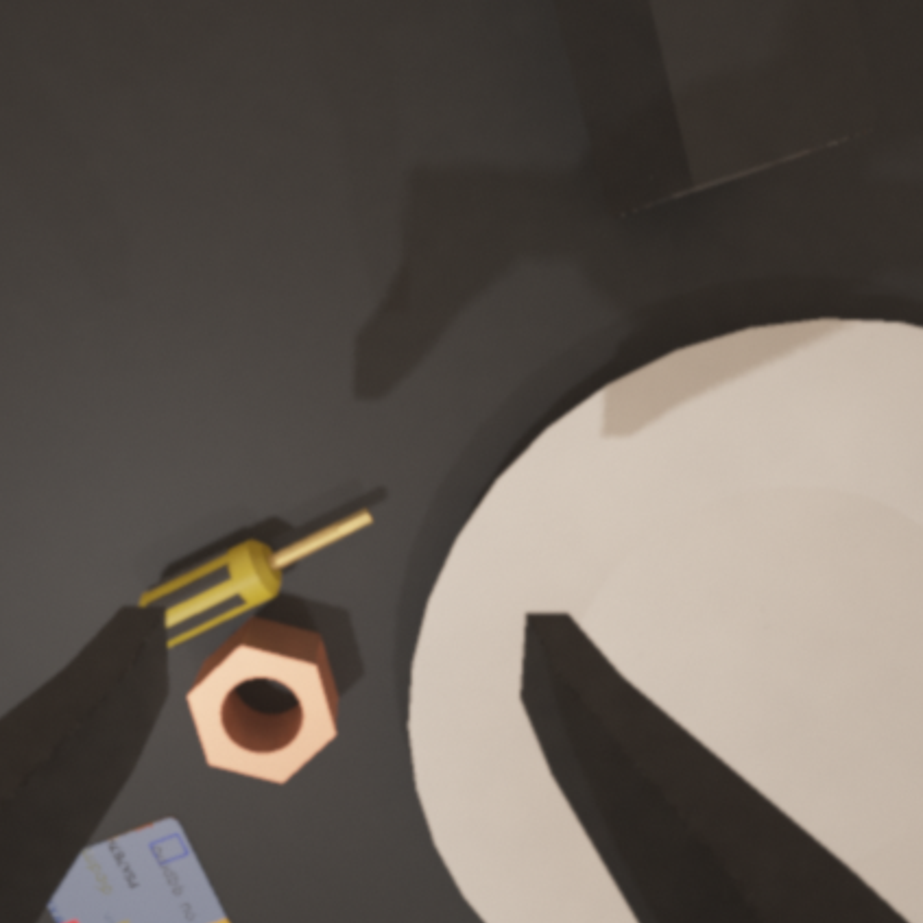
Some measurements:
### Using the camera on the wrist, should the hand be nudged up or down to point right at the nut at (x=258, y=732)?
down

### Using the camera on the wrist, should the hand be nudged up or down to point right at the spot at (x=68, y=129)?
up

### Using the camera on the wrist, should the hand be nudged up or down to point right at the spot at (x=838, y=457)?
up

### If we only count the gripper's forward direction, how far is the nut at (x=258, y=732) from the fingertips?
~8.0 centimeters

